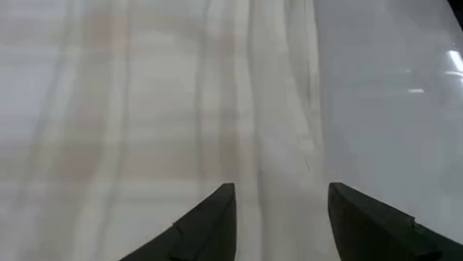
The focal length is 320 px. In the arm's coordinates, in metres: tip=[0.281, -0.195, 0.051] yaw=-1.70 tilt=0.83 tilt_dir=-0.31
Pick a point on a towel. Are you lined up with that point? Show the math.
Towel: at (112, 114)
Where the gripper would land if lowered vertically: (251, 235)
Offset right in the image ≈ -0.077 m
Offset up in the image ≈ 0.063 m
Image right, in the arm's axes = (cos(yaw), sin(yaw)) = (cos(-1.70), sin(-1.70)) = (-0.129, -0.992)
Image up, in the arm's axes = (-sin(yaw), cos(yaw)) = (0.992, -0.129)
Move = offset right × image right + offset up × image up = -0.077 × (-0.129, -0.992) + 0.063 × (0.992, -0.129) = (0.072, 0.068) m
Goal = tip + move = (0.281, -0.195) + (0.072, 0.068) = (0.353, -0.127) m
Length of the move = √(0.072² + 0.068²) = 0.099 m
Lined up (within 0.02 m)? 0.099 ≥ 0.02, so no
